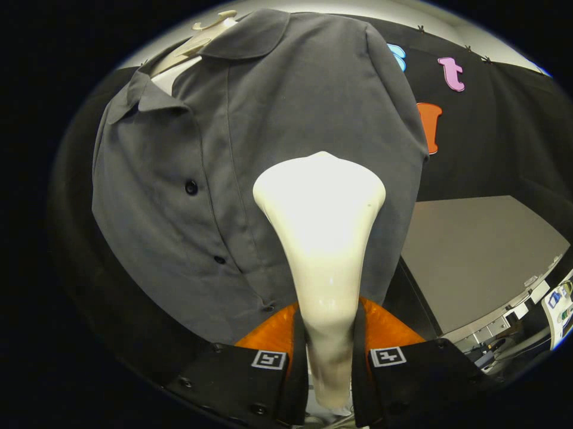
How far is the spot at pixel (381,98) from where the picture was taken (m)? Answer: Depth: 0.152 m.
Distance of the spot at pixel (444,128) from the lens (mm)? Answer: Close to 710 mm.
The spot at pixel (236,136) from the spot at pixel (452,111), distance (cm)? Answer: About 120.4 cm apart.
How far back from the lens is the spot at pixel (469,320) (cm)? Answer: Roughly 12.6 cm.
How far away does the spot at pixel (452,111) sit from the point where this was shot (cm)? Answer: That's 63.8 cm.
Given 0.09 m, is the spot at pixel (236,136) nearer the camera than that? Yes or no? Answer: no
